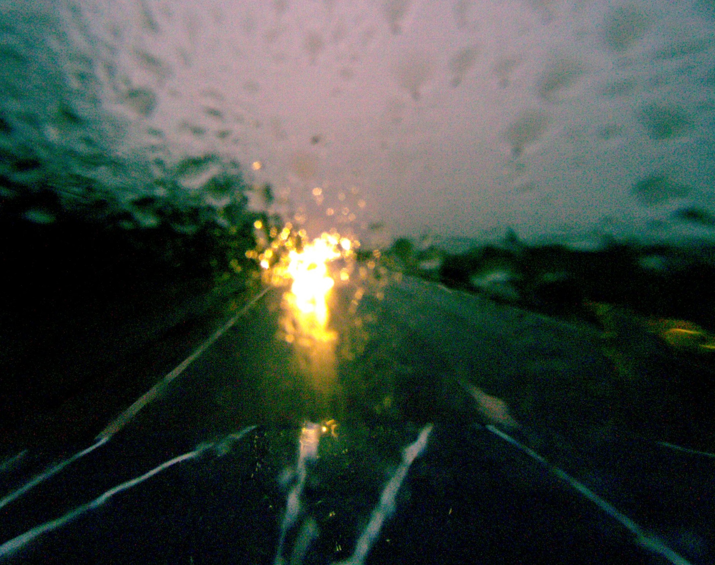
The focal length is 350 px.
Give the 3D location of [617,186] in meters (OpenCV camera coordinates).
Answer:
(1.27, -0.49, 1.86)

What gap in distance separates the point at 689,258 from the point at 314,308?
53582mm

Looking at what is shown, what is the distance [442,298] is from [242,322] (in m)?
6.79

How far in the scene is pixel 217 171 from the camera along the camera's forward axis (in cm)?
3268

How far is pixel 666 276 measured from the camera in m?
28.1

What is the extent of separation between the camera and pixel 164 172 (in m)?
24.2

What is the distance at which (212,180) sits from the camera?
36188 mm

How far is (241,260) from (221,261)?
717cm

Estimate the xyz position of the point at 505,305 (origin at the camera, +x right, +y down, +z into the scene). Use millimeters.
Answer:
(4437, 654, 11374)

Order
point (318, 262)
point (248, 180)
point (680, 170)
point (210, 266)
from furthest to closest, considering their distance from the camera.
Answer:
point (248, 180) > point (318, 262) > point (210, 266) > point (680, 170)

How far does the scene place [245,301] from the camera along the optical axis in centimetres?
1161

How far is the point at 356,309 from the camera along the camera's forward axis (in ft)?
30.9

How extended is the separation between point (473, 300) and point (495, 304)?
0.73m

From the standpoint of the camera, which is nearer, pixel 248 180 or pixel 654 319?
pixel 654 319

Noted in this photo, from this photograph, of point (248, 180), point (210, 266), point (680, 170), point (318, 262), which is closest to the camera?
point (680, 170)

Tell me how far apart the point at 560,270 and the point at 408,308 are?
28981mm

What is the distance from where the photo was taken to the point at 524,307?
11123mm

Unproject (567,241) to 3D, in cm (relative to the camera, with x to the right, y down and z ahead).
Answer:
(124, -26, 225)

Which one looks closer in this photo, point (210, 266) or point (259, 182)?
point (210, 266)

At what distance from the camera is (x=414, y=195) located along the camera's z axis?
8.24ft

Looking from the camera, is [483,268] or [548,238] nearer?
[548,238]

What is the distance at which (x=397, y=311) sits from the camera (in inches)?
363

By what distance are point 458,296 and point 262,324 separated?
24.4ft
